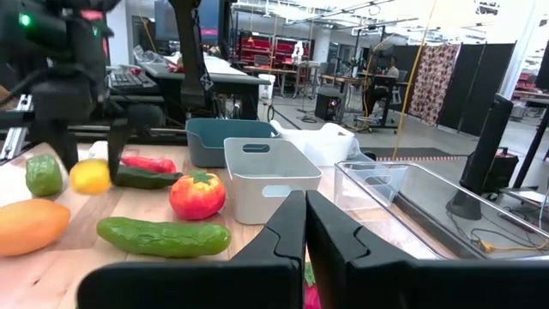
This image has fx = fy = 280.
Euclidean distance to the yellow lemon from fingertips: 0.343 metres
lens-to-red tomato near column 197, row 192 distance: 0.392 metres
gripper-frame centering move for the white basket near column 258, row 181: Left 0.037 metres, down 0.115 metres
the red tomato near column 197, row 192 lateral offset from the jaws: Left 0.122 metres
